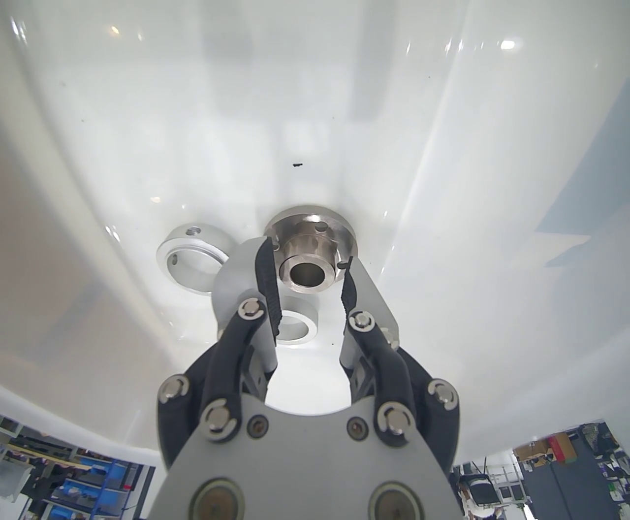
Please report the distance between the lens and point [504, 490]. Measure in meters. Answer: 3.164 m
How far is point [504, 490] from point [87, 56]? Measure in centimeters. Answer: 566.3 cm
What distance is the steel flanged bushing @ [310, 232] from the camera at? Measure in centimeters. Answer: 12.3 cm
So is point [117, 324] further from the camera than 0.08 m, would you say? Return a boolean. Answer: true
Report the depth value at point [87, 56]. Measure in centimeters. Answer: 8.2 cm
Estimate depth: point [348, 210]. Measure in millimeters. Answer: 124 mm
